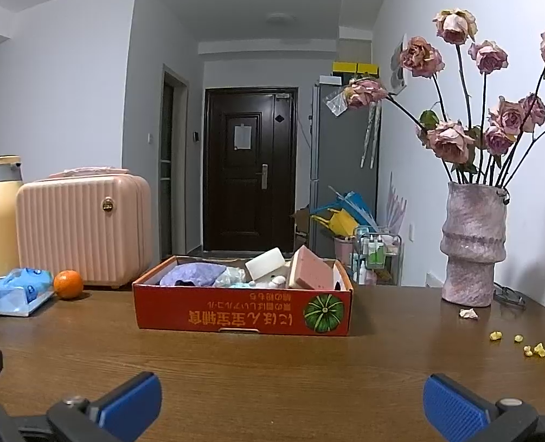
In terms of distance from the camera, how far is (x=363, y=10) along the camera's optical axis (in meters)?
3.302

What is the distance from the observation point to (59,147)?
9.768 ft

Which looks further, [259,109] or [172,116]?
[259,109]

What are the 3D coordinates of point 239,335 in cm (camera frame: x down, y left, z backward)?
(16.7, 5.0, -57.7)

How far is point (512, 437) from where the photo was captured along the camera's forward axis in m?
0.063

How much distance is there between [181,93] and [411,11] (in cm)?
301.7

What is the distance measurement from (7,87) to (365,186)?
10.959ft

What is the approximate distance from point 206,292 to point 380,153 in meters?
2.878

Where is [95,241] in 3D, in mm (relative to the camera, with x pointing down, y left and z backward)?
(34, 370, -787)

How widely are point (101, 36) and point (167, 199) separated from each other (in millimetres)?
1954

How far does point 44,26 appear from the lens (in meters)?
2.895

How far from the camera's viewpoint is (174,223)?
4.454 meters

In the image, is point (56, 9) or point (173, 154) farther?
point (173, 154)

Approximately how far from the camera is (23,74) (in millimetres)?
2940

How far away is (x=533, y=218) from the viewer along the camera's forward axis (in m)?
0.823

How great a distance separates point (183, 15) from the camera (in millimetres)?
3838

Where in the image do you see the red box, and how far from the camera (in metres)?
(241, 318), 0.579 metres

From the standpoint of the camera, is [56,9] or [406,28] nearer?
[406,28]
